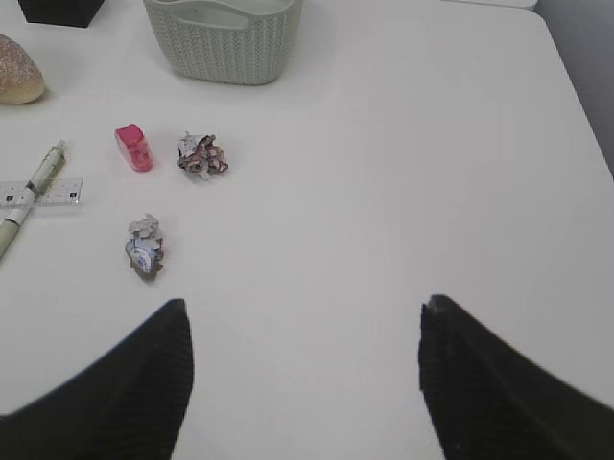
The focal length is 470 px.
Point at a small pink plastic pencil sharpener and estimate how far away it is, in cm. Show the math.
Pixel: (132, 144)
Edges: (126, 126), (144, 171)
Apparent size = sqrt((144 - 126)^2 + (171 - 126)^2) = 48 px
Real size ≈ 4.1 cm
Depth = focal length * real size / apparent size = 470 * 4.1 / 48 = 40.1 cm
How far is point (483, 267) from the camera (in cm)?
39.1
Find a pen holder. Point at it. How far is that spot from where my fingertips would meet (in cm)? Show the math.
Where the fingertips would meet: pixel (304, 310), depth ≈ 12.1 cm
Pen holder: pixel (237, 42), depth ≈ 45.5 cm
Forward = object depth - fingertip depth = 45.5 - 12.1 = 33.4 cm
Right of the fingertips ≈ -6.8 cm
Down from the fingertips ≈ -18.9 cm
Straight-line distance = sqrt(forward^2 + right^2 + down^2) = sqrt(33.4^2 + (-6.8)^2 + (-18.9)^2) = 39.0 cm
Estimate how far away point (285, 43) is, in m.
0.479
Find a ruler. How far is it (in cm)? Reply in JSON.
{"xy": [62, 192], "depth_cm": 39.8}
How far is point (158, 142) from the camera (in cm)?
45.3
